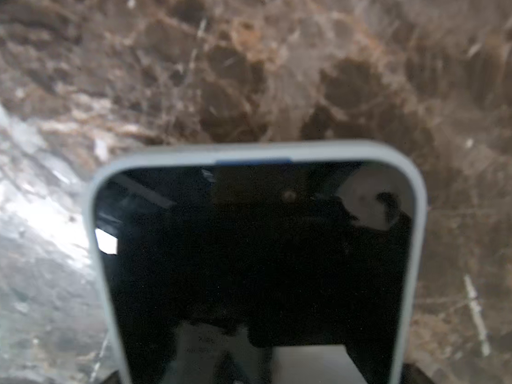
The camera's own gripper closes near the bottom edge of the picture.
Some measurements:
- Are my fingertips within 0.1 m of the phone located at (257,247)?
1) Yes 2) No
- 1
